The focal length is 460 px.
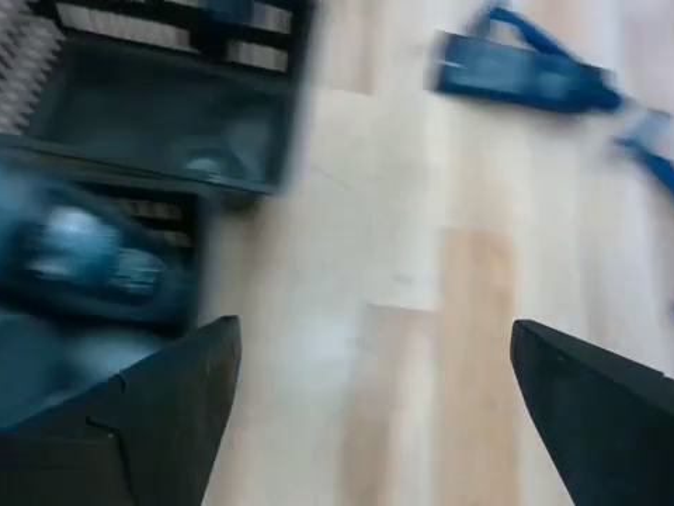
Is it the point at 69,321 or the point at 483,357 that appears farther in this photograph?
the point at 483,357

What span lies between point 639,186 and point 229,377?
0.289 metres

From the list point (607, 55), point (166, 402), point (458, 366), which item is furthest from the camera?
point (607, 55)

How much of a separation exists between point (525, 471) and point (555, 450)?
15.2 cm

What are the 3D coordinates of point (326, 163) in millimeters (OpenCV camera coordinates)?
(-6, -50, 255)

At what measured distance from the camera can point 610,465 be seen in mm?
74

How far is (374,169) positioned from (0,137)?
0.582 ft

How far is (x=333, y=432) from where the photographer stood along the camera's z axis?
211mm

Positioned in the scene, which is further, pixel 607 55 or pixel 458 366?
pixel 607 55

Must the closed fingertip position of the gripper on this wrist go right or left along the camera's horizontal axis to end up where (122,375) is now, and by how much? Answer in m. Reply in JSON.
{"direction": "left", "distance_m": 0.045}

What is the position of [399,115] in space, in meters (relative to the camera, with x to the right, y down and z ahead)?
(0.037, -0.082, 0.272)

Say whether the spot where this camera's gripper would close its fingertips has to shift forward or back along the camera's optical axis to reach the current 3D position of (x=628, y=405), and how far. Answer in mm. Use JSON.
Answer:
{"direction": "back", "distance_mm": 39}

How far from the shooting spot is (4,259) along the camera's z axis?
14.6cm

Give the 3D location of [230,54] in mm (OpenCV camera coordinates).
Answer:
(-59, -110, 251)

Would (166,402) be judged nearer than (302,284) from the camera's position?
Yes

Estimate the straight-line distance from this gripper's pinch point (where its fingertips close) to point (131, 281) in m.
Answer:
0.109

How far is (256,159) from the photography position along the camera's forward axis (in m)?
0.248

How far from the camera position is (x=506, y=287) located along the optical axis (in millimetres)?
247

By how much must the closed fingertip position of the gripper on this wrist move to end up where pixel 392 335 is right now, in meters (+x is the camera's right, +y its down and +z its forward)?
(0.018, 0.021, 0.120)

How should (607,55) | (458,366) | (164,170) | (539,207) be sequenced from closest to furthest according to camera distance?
(164,170) → (458,366) → (539,207) → (607,55)

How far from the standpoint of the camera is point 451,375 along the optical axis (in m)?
0.227

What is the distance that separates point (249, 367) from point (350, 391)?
0.050m

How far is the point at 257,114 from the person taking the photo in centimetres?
25.7

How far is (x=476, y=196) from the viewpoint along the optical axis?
0.860ft

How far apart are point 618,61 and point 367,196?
214 millimetres

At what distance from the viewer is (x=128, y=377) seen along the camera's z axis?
0.072 metres

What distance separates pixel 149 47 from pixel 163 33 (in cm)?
1.6
